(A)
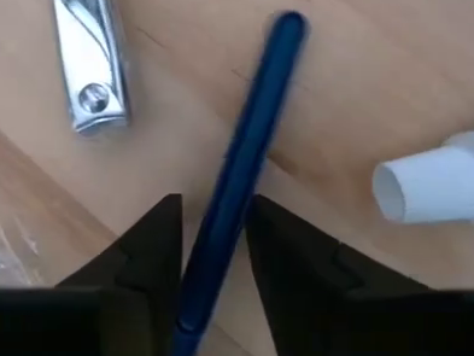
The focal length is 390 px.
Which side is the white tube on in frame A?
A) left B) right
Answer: B
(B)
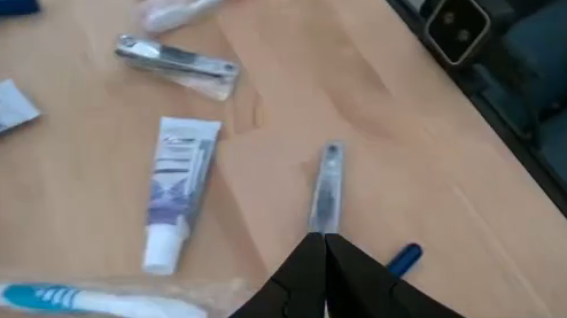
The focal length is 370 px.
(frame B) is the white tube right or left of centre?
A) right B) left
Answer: B
